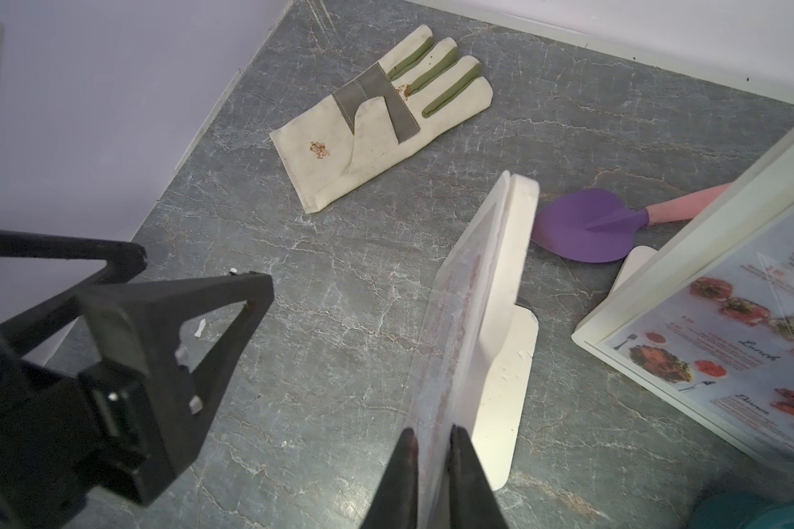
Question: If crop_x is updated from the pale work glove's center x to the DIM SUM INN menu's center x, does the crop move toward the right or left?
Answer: right

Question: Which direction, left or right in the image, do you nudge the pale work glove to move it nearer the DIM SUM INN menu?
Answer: right

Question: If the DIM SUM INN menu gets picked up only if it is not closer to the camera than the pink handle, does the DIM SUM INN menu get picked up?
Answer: no

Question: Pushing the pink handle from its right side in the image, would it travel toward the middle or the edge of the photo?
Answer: the middle

